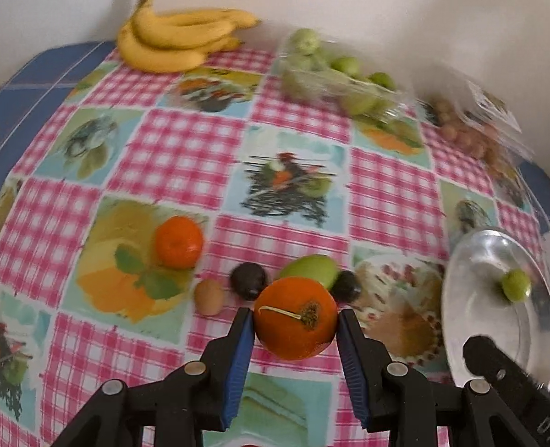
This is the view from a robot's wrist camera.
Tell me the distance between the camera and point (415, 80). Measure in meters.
0.409

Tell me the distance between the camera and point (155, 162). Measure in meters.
0.272

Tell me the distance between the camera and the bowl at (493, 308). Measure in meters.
0.248

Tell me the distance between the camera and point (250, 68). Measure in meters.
0.386

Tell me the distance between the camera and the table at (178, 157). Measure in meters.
0.279

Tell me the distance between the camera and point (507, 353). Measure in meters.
0.221

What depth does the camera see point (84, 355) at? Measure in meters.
0.172

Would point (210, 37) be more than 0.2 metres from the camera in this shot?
Yes

